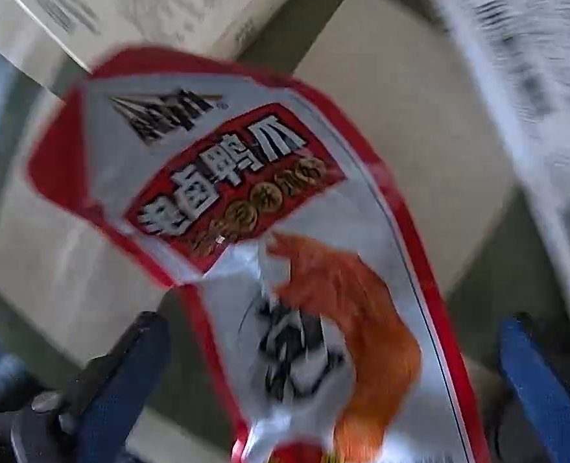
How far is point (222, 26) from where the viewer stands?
0.107 meters

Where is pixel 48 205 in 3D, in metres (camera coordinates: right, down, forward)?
(-0.084, -0.008, 0.124)

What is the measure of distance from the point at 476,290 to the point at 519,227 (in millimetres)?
25

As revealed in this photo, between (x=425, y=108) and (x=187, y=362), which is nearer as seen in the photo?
(x=425, y=108)

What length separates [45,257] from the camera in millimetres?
127

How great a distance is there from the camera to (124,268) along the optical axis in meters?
0.124

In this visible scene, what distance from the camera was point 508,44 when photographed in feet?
0.315

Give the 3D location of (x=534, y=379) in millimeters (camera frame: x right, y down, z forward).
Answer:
(65, 41, 86)

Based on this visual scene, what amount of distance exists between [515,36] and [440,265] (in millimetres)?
76

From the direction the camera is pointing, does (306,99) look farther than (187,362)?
No

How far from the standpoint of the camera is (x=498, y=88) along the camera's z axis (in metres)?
0.100

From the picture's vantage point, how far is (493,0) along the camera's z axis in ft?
0.307

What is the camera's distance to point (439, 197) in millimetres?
112

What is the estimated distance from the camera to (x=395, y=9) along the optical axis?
0.336ft

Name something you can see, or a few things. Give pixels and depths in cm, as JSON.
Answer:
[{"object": "green-and-cream checked table", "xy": [402, 99], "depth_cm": 10.8}]

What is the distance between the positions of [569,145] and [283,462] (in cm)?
13.8

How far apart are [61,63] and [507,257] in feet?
0.536
